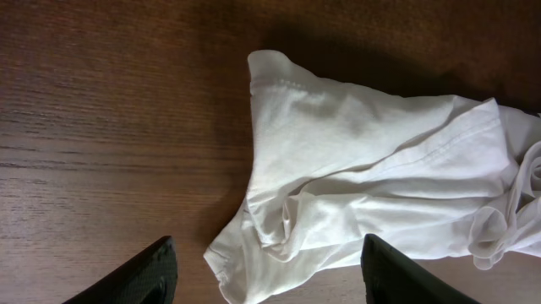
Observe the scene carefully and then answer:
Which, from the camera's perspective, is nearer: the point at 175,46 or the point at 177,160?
the point at 175,46

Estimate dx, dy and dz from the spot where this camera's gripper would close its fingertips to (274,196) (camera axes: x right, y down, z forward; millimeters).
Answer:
(2, -7, 77)

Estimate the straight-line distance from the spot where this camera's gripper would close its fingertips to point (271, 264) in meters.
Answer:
0.11

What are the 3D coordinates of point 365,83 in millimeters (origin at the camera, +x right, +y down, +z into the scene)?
(60, -45, 175)

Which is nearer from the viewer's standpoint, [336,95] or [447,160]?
[336,95]

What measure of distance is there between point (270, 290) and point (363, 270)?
4.75 inches

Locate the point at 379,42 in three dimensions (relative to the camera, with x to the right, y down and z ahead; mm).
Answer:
(65, -67, 165)

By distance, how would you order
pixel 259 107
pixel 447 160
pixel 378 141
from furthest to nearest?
pixel 447 160 → pixel 378 141 → pixel 259 107

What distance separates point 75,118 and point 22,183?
0.05 metres

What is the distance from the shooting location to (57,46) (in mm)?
133

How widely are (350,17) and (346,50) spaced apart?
0.02 m

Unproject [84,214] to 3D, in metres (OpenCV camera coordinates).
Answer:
(-0.121, 0.040, 0.176)

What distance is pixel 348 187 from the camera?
18.2 cm

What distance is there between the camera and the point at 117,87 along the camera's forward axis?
14.7cm

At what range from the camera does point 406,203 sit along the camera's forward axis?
194 mm

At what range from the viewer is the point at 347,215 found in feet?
0.61

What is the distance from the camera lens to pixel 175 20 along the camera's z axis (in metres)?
0.14

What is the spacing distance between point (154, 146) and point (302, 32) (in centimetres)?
10.9

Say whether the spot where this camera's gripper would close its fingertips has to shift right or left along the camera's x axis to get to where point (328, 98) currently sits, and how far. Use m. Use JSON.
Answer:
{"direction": "right", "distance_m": 0.031}

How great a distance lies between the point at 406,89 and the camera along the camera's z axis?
0.602ft

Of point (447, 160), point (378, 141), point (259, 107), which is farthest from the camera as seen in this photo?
point (447, 160)

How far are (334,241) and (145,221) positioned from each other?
132 millimetres

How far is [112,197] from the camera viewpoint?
6.88 inches

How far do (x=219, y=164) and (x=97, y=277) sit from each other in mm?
129

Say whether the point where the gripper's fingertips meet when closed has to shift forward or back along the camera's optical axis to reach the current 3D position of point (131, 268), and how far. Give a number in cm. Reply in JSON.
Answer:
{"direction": "back", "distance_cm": 2.5}

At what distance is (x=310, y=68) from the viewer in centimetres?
16.4
